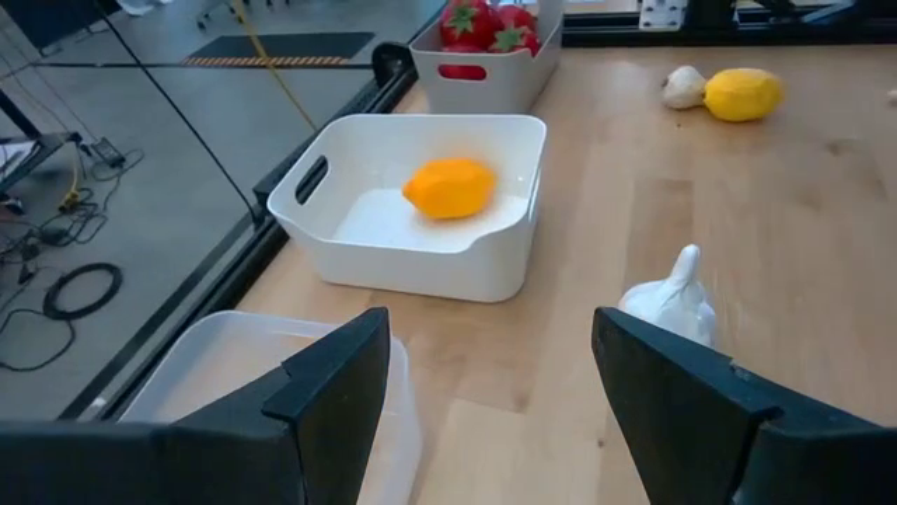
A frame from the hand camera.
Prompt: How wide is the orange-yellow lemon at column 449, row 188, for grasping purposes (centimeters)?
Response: 5.1 centimeters.

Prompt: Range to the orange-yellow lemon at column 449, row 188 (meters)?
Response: 0.380 meters.

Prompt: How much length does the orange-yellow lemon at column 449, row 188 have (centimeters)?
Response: 8.1 centimeters.

